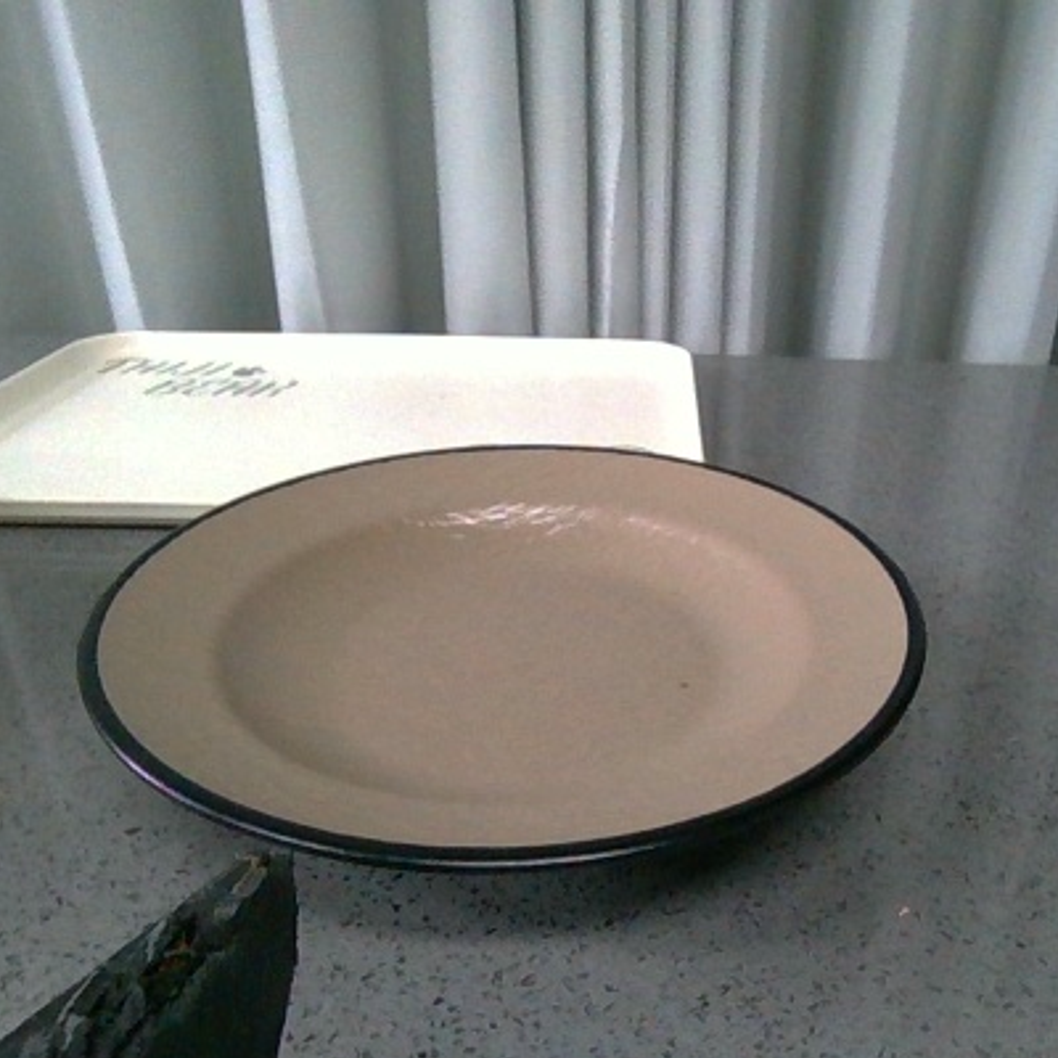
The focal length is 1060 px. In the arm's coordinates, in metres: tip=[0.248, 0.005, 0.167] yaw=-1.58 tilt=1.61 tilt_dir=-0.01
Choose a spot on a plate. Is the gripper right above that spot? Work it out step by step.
Plate: pixel (495, 651)
Going straight down, the gripper lands: below the image
Offset right in the image: about -0.048 m
Offset up in the image: about 0.210 m
Image right, in the arm's axes = (cos(yaw), sin(yaw)) = (cos(-1.58), sin(-1.58)) = (-0.009, -1.000)
Image up, in the arm's axes = (-sin(yaw), cos(yaw)) = (1.000, -0.009)
Move = offset right * image right + offset up * image up = -0.048 * (-0.009, -1.000) + 0.210 * (1.000, -0.009) = (0.210, 0.046) m
Target = tip + move = (0.248, 0.005) + (0.210, 0.046) = (0.458, 0.051) m
Length of the move = sqrt(0.210^2 + 0.046^2) = 0.215 m
Lined up (within 0.02 m)? 0.215 >= 0.02, so no
